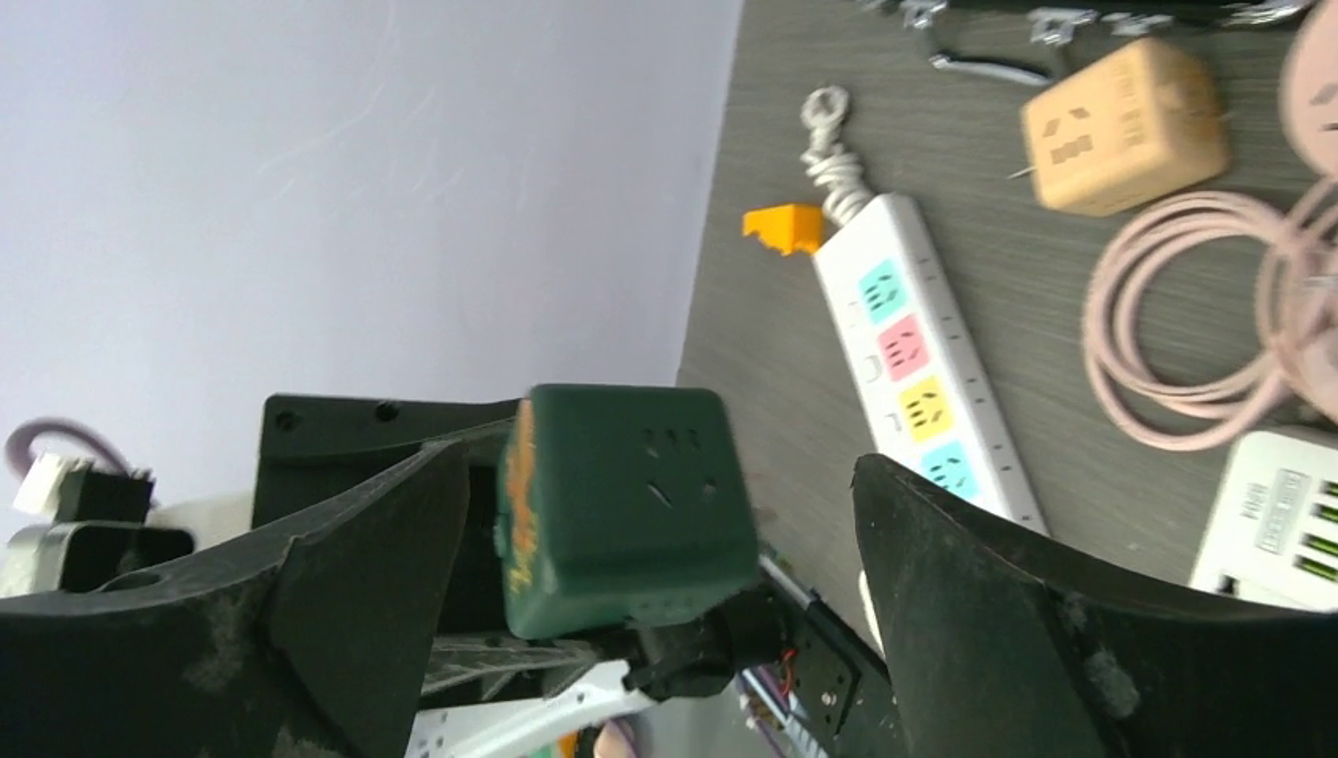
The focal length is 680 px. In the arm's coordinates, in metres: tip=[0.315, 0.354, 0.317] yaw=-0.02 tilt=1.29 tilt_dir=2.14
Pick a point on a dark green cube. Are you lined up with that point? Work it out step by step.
Dark green cube: pixel (625, 514)
Going straight down, the gripper lands at: (1250, 440)
Gap right in the picture ≈ -0.017 m
Gap up in the picture ≈ -0.014 m
Picture right, in the arm's axes = (cos(yaw), sin(yaw)) = (cos(-0.02), sin(-0.02)) = (1.000, -0.020)
Picture up, in the arm's axes = (-sin(yaw), cos(yaw)) = (0.020, 1.000)
Move = gap right × picture right + gap up × picture up = -0.017 × (1.000, -0.020) + (-0.014) × (0.020, 1.000) = (-0.017, -0.014) m
Goal = tip + move = (0.315, 0.354) + (-0.017, -0.014) = (0.298, 0.340) m
Length of the move = √((-0.017)² + (-0.014)²) = 0.022 m
Lined up (within 0.02 m)? 0.022 ≥ 0.02, so no
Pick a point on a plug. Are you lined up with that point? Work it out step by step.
Plug: pixel (1122, 127)
Going straight down, the gripper lands at: (1250, 440)
Gap right in the picture ≈ -0.029 m
Gap up in the picture ≈ 0.133 m
Picture right, in the arm's axes = (cos(yaw), sin(yaw)) = (cos(-0.02), sin(-0.02)) = (1.000, -0.020)
Picture up, in the arm's axes = (-sin(yaw), cos(yaw)) = (0.020, 1.000)
Move = gap right × picture right + gap up × picture up = -0.029 × (1.000, -0.020) + 0.133 × (0.020, 1.000) = (-0.026, 0.134) m
Goal = tip + move = (0.315, 0.354) + (-0.026, 0.134) = (0.289, 0.488) m
Length of the move = √((-0.026)² + 0.134²) = 0.136 m
Lined up (within 0.02 m)? 0.136 ≥ 0.02, so no
